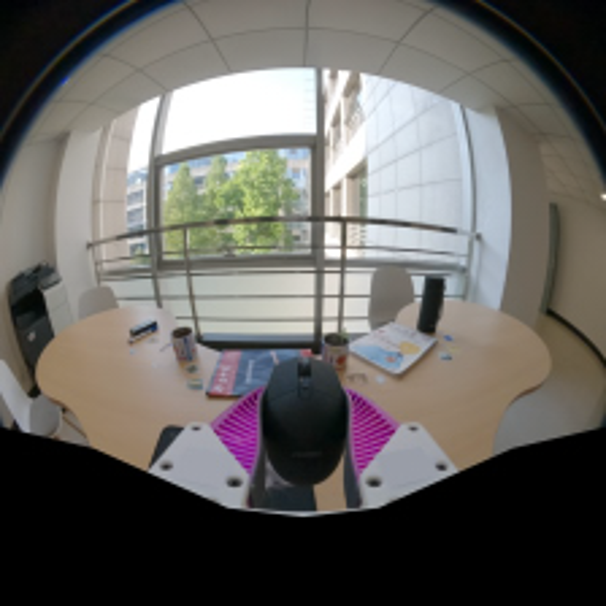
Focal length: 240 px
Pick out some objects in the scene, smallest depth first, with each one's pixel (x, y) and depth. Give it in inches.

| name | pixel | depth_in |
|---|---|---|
| magazine | [239, 371] | 23.2 |
| mug | [334, 344] | 23.2 |
| mug | [185, 344] | 24.2 |
| magazine | [393, 347] | 27.5 |
| black cylindrical speaker | [434, 290] | 29.3 |
| white chair | [390, 290] | 60.0 |
| metal railing | [342, 247] | 71.4 |

